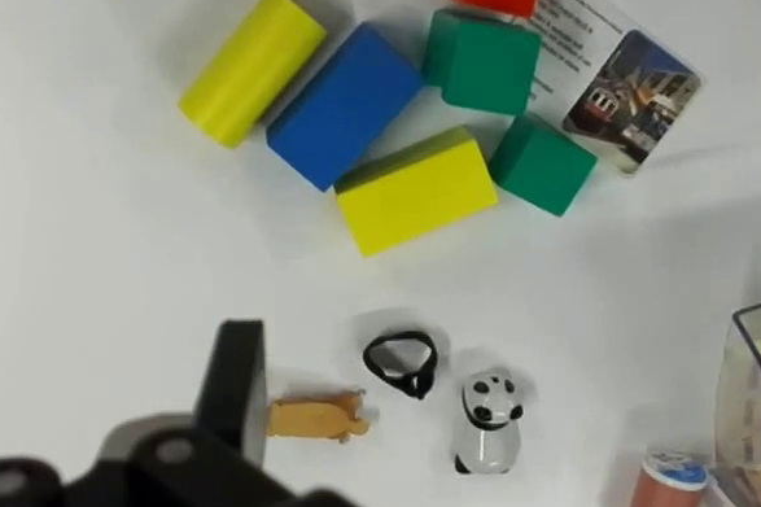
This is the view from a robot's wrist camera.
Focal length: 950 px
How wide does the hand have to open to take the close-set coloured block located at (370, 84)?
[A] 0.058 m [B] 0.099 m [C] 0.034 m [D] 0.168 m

[C] 0.034 m

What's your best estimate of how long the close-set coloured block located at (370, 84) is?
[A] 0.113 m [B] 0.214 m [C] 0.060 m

[C] 0.060 m

